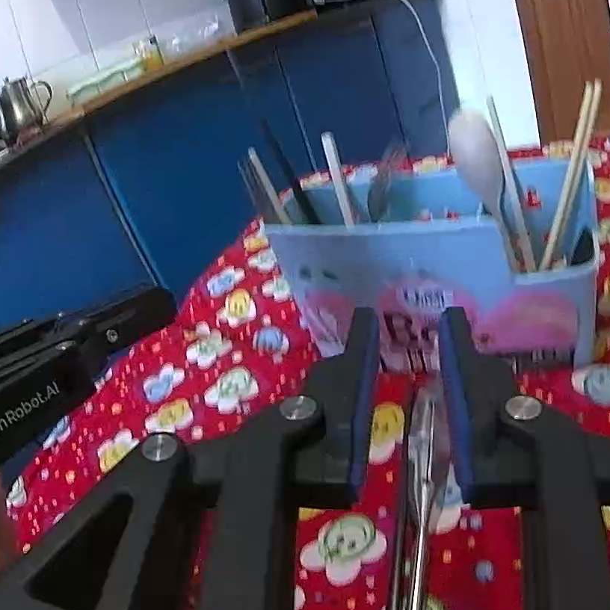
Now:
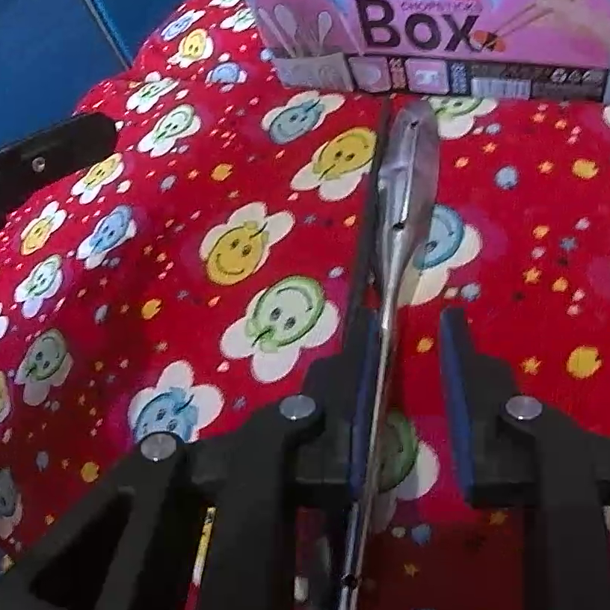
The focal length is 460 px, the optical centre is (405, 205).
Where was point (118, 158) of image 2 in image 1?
[186, 404]
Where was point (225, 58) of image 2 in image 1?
[268, 321]
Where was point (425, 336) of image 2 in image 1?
[447, 550]
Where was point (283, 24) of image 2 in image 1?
[327, 322]
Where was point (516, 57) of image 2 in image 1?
[504, 347]
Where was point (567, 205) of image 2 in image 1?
hidden
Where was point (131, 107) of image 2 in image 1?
[191, 359]
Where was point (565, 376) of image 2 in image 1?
hidden
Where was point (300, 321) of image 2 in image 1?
[359, 545]
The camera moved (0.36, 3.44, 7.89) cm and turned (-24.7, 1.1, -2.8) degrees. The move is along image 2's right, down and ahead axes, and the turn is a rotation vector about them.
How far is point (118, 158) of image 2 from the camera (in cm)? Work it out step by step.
Match in image 1: (186, 404)
Lens distortion: too large to triangulate
Estimated depth ≈ 23.5 cm
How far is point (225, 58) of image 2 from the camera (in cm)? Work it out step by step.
Match in image 1: (268, 321)
Lens distortion: too large to triangulate
Estimated depth ≈ 30.4 cm
